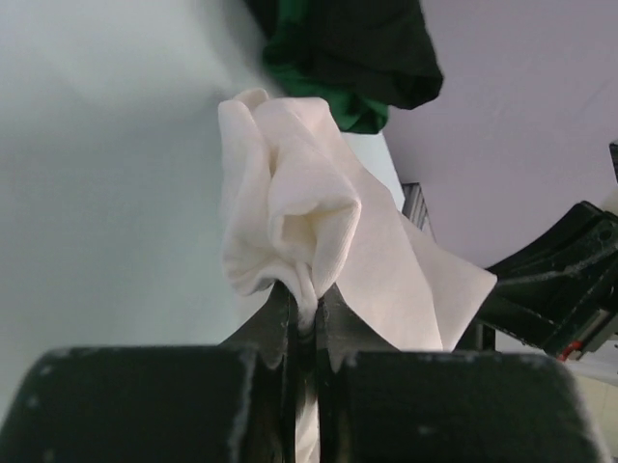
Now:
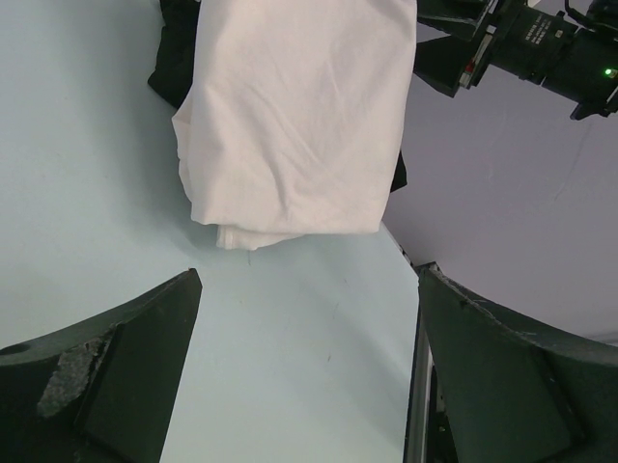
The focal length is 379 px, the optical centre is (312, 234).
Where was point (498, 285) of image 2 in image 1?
[469, 214]
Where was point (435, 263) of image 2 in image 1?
[418, 184]
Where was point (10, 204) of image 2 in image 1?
[86, 63]
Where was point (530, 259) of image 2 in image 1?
[504, 197]
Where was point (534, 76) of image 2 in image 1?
moved
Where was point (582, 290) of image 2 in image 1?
[537, 232]
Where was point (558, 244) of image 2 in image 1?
[533, 188]
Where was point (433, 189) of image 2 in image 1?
[439, 113]
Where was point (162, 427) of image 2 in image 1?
on the gripper
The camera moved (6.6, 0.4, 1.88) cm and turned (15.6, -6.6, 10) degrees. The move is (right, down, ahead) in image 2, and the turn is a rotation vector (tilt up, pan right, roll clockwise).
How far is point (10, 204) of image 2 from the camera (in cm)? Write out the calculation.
Match in image 1: (86, 63)
Lens distortion: small
Corrected for the turn = (86, 63) rotated by (-15.6, 6.6, -10) degrees = (139, 214)
Shift in x = 139 - 10 = 129 px
Pixels from centre = 139 - 312 = -173 px
Depth = (focal length * move right - pixels from centre * move ahead) / shift = (379 * 6.6 - (-173) * 1.88) / 129 = (2501.4 - (-325.24)) / 129 = 2826.64 / 129 = 21.9 cm
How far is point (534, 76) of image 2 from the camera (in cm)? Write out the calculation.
Match in image 1: it moved, so can't triangulate
Depth ~ 34.9 cm
